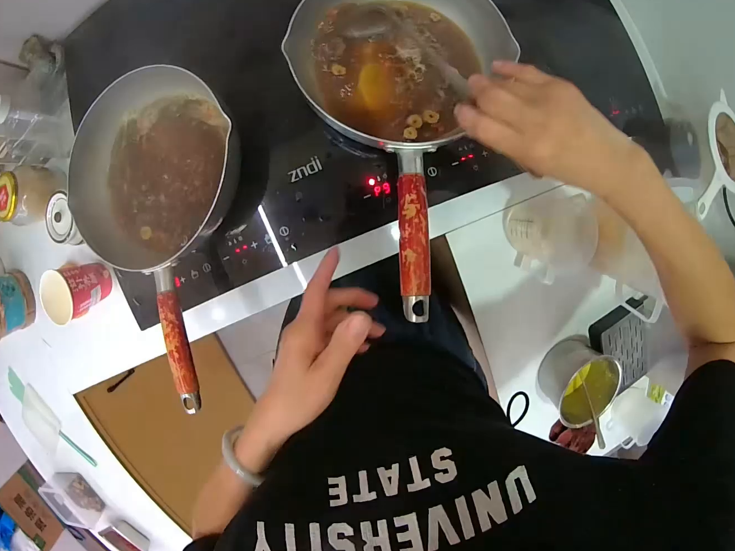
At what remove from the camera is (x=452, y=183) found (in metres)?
0.38

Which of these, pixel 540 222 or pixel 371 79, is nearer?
pixel 371 79

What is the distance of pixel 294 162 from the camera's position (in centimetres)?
36.5

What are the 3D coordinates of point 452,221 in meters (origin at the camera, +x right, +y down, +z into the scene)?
(0.124, -0.079, 0.484)

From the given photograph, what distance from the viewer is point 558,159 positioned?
190 millimetres

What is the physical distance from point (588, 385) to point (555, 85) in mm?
559

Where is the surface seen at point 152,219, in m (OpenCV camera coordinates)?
(-0.262, -0.069, 0.352)

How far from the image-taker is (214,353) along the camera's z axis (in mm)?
1197

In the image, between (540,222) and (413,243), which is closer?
(413,243)

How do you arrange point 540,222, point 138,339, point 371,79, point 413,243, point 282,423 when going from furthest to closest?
point 138,339 → point 540,222 → point 371,79 → point 413,243 → point 282,423

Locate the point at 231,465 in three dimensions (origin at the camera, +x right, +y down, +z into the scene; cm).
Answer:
(-12.5, 17.3, 25.9)

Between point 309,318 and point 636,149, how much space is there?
27.9 centimetres

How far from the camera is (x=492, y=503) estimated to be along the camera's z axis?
0.538ft

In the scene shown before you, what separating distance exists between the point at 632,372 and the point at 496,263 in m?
0.40

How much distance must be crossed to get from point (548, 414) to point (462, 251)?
0.39 metres

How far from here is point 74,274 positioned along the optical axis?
0.37 m

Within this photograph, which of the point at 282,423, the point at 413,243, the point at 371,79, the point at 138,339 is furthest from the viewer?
the point at 138,339

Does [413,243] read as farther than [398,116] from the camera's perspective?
No

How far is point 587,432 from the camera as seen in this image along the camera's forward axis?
0.57m

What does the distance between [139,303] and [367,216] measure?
1.075 feet

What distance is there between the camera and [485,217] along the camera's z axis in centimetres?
48.4

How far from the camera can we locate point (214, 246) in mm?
382

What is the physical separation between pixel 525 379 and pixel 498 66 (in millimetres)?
522
